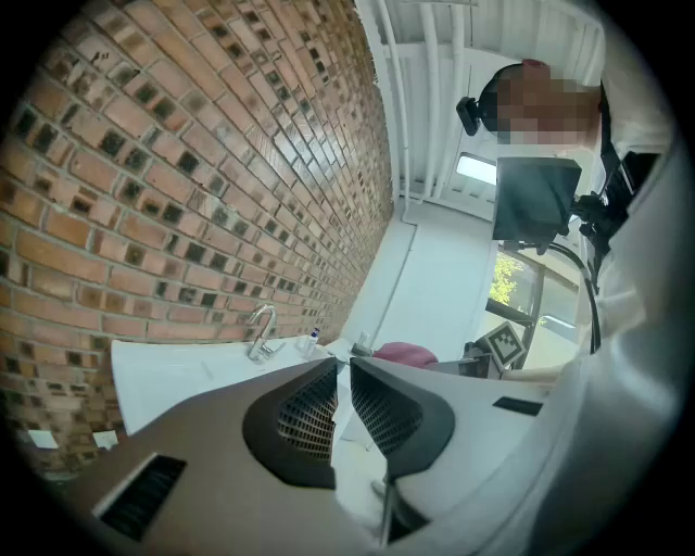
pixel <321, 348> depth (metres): 0.90
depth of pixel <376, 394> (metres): 0.08
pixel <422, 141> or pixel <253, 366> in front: pixel <253, 366>
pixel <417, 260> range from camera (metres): 1.83
